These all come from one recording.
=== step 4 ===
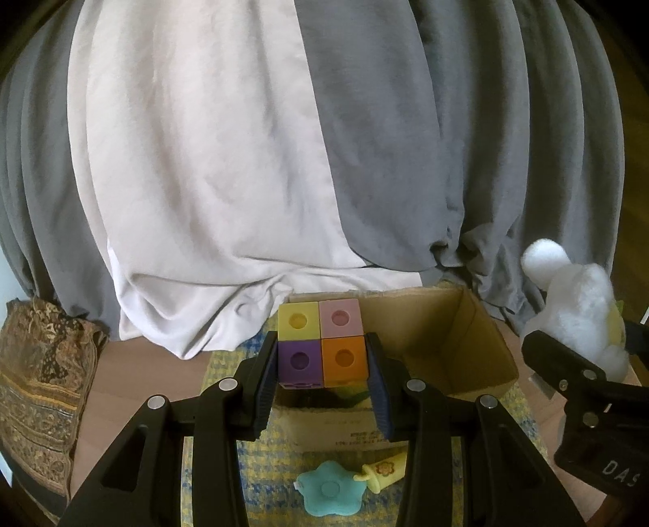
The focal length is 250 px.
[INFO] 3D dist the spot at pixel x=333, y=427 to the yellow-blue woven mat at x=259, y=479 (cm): 15
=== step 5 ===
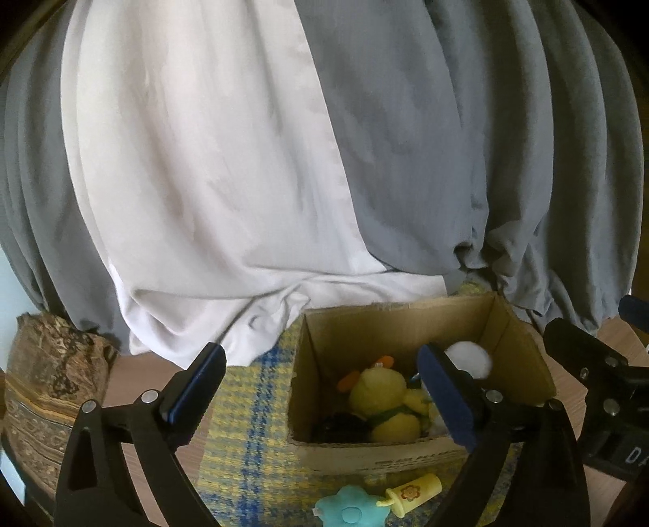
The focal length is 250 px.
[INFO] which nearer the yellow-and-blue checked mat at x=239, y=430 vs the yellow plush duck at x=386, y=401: yellow plush duck
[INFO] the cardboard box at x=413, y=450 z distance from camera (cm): 15
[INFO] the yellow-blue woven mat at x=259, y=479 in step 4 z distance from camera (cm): 23
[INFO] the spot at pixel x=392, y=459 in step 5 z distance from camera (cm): 17
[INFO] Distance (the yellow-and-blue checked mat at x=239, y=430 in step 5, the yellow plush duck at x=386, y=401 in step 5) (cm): 21
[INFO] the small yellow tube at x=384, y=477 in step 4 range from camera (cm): 20
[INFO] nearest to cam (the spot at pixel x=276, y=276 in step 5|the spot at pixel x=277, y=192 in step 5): spot at pixel x=277, y=192 in step 5
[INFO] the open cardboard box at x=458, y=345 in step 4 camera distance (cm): 31
